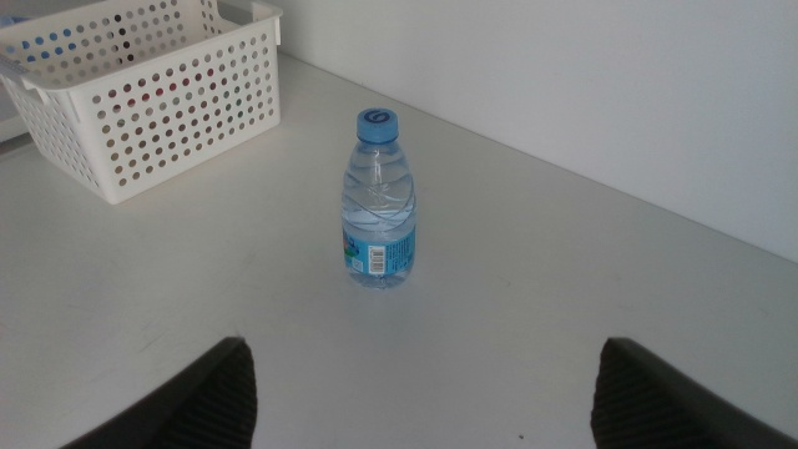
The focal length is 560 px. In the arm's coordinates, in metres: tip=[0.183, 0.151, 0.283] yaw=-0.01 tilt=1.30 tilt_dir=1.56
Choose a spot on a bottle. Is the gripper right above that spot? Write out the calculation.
Bottle: at (378, 198)
Spot straight below the gripper: below the picture
Gap right in the picture ~ -0.020 m
Gap up in the picture ~ 0.299 m
Picture right, in the arm's axes = (cos(yaw), sin(yaw)) = (cos(-0.01), sin(-0.01)) = (1.000, -0.010)
Picture up, in the arm's axes = (-sin(yaw), cos(yaw)) = (0.010, 1.000)
Move = gap right * picture right + gap up * picture up = -0.020 * (1.000, -0.010) + 0.299 * (0.010, 1.000) = (-0.017, 0.299) m
Target = tip + move = (0.183, 0.151) + (-0.017, 0.299) = (0.166, 0.450) m
Distance to move = sqrt((-0.017)**2 + 0.299**2) = 0.299 m
Lined up (within 0.02 m)? 0.299 >= 0.02, so no
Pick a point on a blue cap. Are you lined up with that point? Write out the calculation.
Blue cap: at (378, 120)
Spot straight below the gripper: below the picture
Gap right in the picture ~ -0.022 m
Gap up in the picture ~ 0.318 m
Picture right, in the arm's axes = (cos(yaw), sin(yaw)) = (cos(-0.01), sin(-0.01)) = (1.000, -0.010)
Picture up, in the arm's axes = (-sin(yaw), cos(yaw)) = (0.010, 1.000)
Move = gap right * picture right + gap up * picture up = -0.022 * (1.000, -0.010) + 0.318 * (0.010, 1.000) = (-0.019, 0.318) m
Target = tip + move = (0.183, 0.151) + (-0.019, 0.318) = (0.164, 0.469) m
Distance to move = sqrt((-0.019)**2 + 0.318**2) = 0.319 m
Lined up (within 0.02 m)? 0.319 >= 0.02, so no
